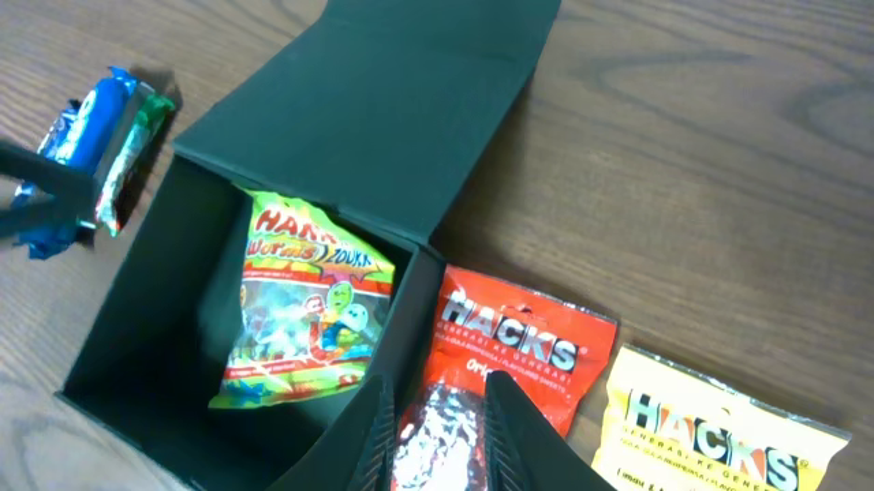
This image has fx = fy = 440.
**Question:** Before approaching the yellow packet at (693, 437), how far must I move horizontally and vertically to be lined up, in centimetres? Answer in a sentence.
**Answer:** You'd go 14.5 centimetres right and 12.9 centimetres down.

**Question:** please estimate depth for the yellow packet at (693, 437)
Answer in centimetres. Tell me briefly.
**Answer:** 24.5 centimetres.

